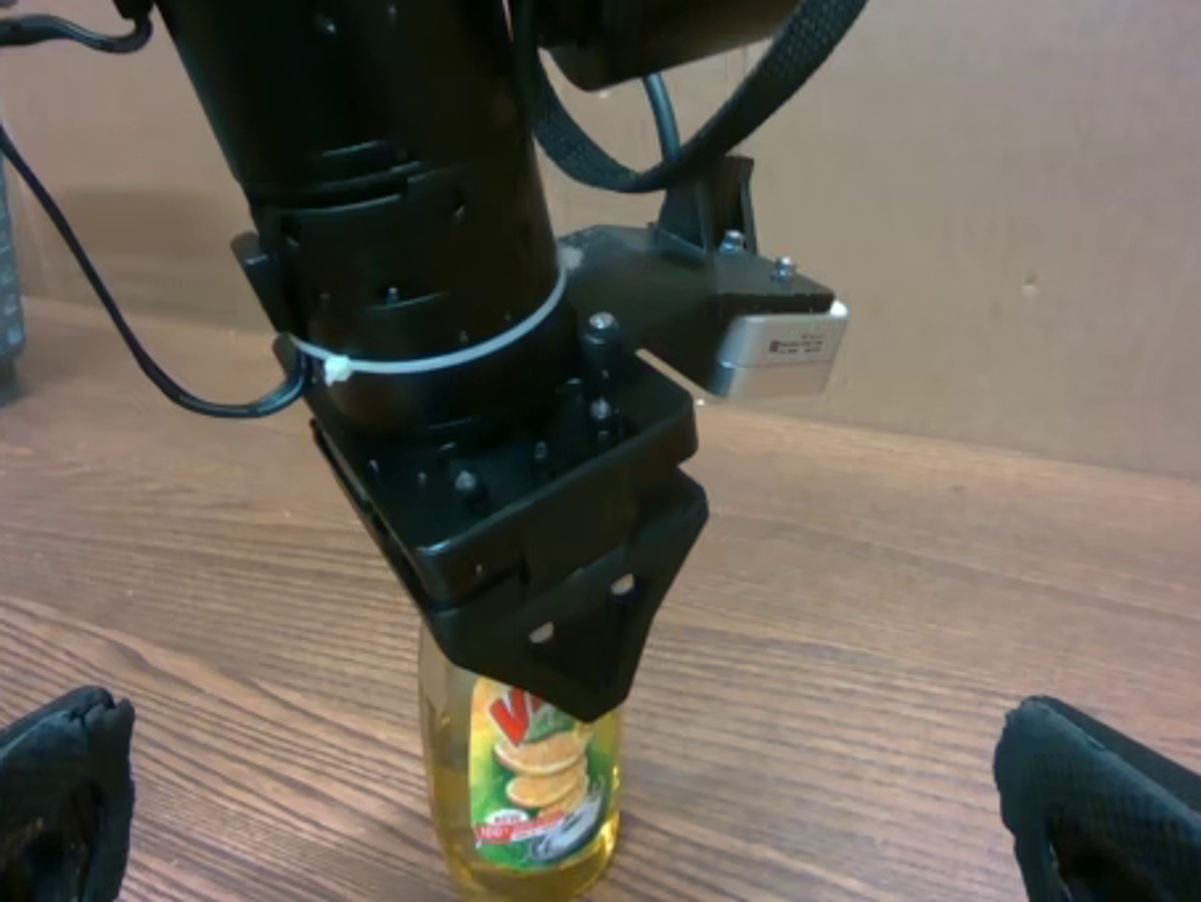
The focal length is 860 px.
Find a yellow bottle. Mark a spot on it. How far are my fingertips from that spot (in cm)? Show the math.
Where the fingertips would meet: pixel (588, 736), depth ≈ 9.5 cm
Yellow bottle: pixel (525, 765), depth ≈ 24.6 cm
Forward = object depth - fingertip depth = 24.6 - 9.5 = 15.1 cm
Right of the fingertips ≈ -1.8 cm
Down from the fingertips ≈ 6.4 cm
Total distance = sqrt(forward^2 + right^2 + down^2) = sqrt(15.1^2 + (-1.8)^2 + 6.4^2) = 16.5 cm
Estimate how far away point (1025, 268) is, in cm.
53.6
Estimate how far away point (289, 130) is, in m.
0.14
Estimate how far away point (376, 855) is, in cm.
29.5
